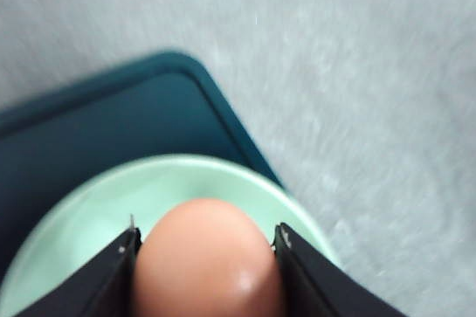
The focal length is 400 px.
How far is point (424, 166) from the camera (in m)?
0.278
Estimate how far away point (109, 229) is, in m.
0.187
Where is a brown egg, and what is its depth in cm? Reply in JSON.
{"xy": [208, 295], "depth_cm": 9.7}
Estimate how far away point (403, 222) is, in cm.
25.8
